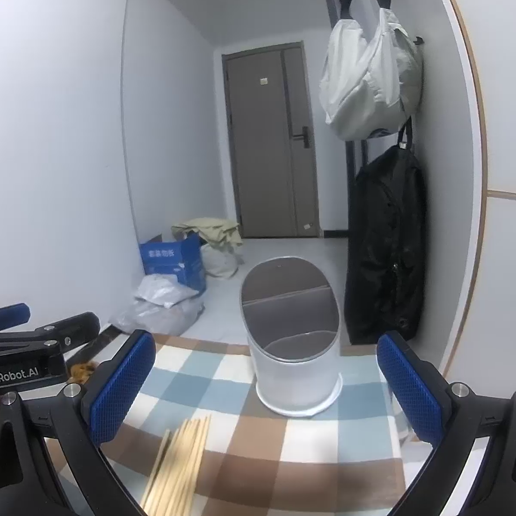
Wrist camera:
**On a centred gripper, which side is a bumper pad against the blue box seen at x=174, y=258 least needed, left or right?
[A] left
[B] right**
[B]

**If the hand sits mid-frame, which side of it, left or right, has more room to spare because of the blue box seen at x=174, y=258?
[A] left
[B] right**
[B]

